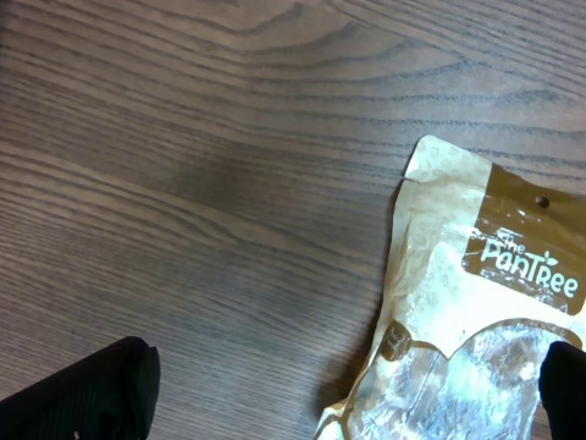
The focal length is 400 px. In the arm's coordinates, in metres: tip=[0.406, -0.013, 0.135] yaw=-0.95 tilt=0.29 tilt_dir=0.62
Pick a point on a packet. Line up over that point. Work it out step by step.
Packet: at (520, 268)
Going straight down, the gripper lands at: (340, 237)
Error right in the image: about 0.096 m
Error up in the image: about -0.010 m
Image right, in the arm's axes = (cos(yaw), sin(yaw)) = (cos(-0.95), sin(-0.95)) = (0.582, -0.813)
Image up, in the arm's axes = (-sin(yaw), cos(yaw)) = (0.813, 0.582)
Move = error right * image right + error up * image up = 0.096 * (0.582, -0.813) + (-0.010) * (0.813, 0.582) = (0.048, -0.084) m
Target = tip + move = (0.406, -0.013) + (0.048, -0.084) = (0.454, -0.097) m
Length of the move = sqrt(0.048^2 + (-0.084)^2) = 0.097 m
Already lined up (within 0.02 m)? 0.097 >= 0.02, so no
